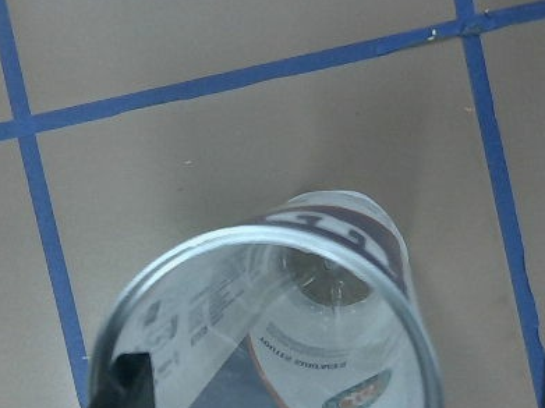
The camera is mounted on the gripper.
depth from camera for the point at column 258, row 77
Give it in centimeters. 34.5 cm
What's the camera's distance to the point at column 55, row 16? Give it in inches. 13.8 in
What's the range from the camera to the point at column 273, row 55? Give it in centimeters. 34.4 cm
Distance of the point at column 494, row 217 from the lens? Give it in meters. 0.338 m
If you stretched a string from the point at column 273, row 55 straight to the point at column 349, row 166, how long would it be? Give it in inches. 2.8 in
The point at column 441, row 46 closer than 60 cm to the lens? yes
